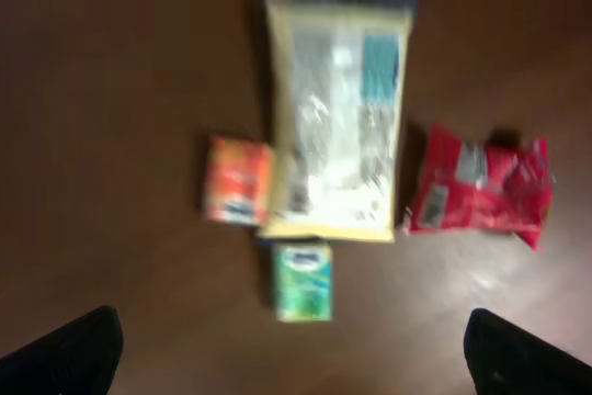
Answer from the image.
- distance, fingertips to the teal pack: 0.257 metres
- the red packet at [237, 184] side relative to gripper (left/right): left
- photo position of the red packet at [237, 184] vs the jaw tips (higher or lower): higher
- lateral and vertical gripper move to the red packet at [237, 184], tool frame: left 0.052 metres / down 0.057 metres
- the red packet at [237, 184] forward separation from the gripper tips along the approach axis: 0.234 metres
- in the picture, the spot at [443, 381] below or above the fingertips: below
